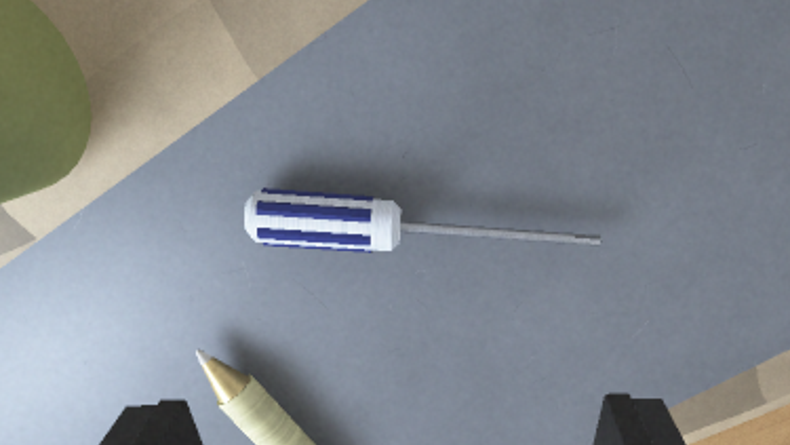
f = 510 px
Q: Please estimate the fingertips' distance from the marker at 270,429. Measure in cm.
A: 11.0 cm
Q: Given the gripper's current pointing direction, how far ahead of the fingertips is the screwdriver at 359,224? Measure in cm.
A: 7.2 cm
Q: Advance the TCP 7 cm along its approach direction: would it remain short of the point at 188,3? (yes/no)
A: yes
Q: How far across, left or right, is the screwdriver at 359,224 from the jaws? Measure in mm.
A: 17 mm left
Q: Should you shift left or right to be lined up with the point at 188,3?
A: left
